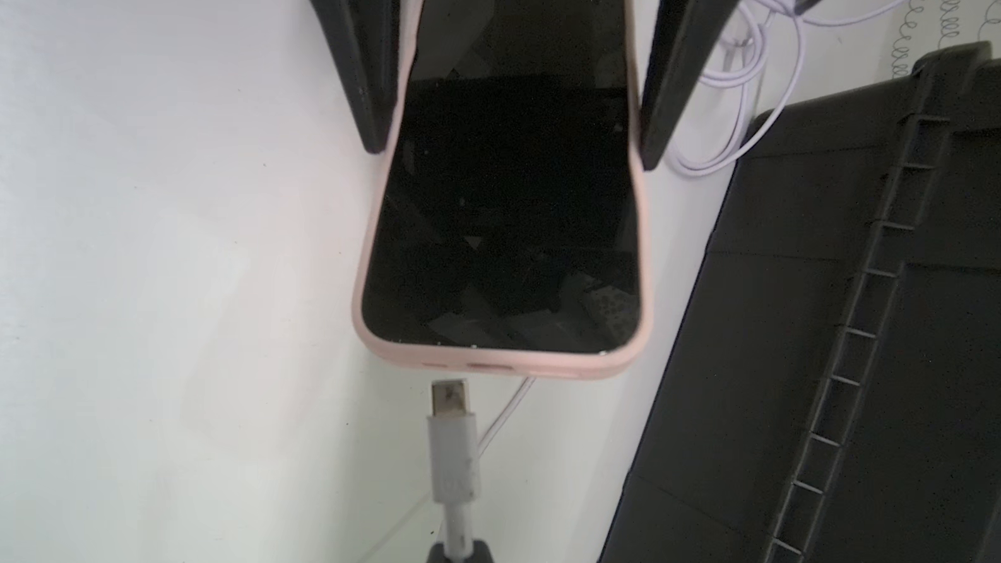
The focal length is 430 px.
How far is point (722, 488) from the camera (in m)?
0.274
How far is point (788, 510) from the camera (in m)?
0.237
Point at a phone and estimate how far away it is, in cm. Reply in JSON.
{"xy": [504, 279], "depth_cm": 10.8}
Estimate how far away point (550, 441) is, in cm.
28.2
